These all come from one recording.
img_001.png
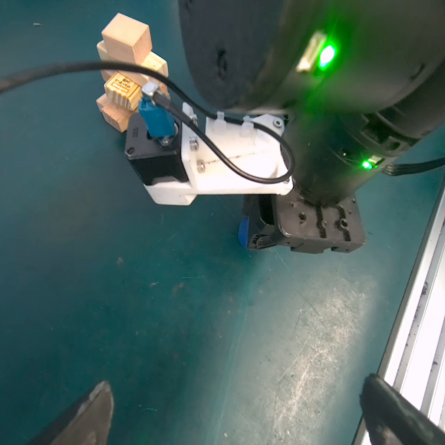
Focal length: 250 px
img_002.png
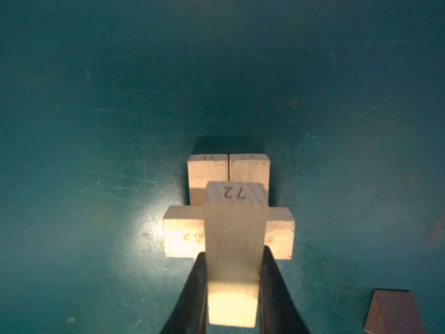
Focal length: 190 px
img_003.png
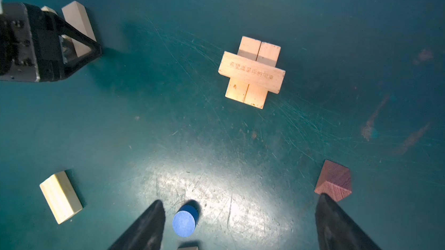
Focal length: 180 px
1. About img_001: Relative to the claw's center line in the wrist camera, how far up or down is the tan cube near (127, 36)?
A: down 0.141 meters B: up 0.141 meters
B
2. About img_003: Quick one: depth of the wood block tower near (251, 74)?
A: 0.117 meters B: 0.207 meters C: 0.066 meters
B
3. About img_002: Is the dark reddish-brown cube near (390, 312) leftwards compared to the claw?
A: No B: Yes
A
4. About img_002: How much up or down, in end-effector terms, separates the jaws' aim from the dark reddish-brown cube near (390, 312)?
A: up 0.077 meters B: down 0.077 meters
B
